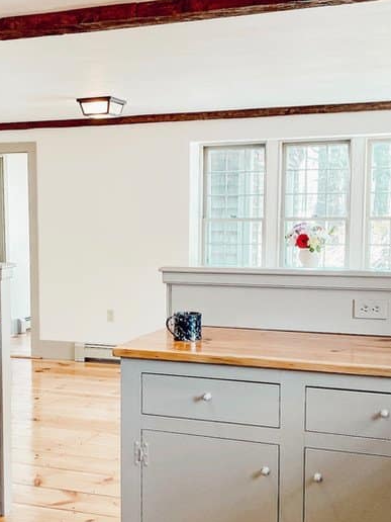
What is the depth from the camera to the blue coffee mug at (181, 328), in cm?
255.9
